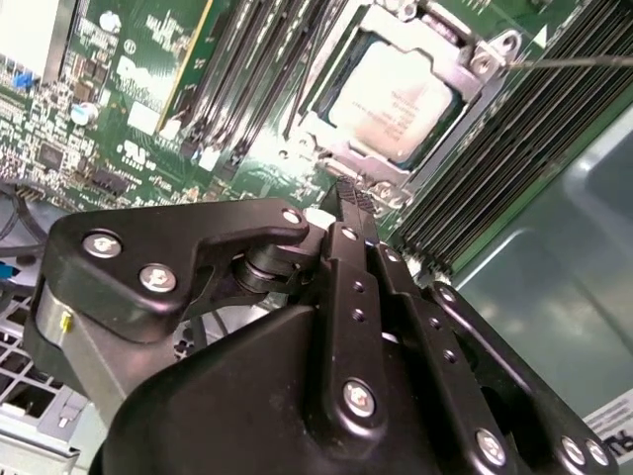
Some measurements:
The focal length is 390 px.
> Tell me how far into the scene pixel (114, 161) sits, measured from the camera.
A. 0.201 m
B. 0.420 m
A
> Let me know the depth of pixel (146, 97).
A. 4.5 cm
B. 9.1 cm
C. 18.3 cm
C
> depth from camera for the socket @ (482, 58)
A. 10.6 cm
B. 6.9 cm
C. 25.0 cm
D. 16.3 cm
D
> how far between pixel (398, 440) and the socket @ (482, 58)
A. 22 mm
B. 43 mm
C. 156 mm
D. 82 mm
C
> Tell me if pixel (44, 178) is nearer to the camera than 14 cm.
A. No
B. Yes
A
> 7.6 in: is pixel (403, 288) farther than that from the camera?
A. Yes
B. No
B
